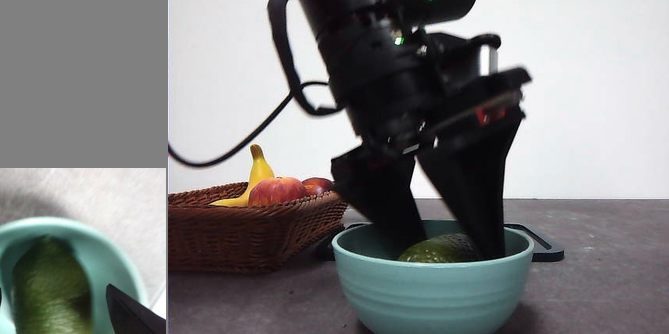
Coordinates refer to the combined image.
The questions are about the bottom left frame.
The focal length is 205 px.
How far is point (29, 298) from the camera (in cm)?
11.6
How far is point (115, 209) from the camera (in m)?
0.179
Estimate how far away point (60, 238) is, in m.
0.133
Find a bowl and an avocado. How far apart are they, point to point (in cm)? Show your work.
Bowl: pixel (110, 250), depth ≈ 12.5 cm
Avocado: pixel (51, 301), depth ≈ 11.4 cm
Difference in the image plane ≈ 4.5 cm
Depth difference = 12.5 − 11.4 = 1.1 cm
Straight-line distance = √(difference in the image plane² + depth difference²) = √(4.5² + 1.1²) = 4.6 cm
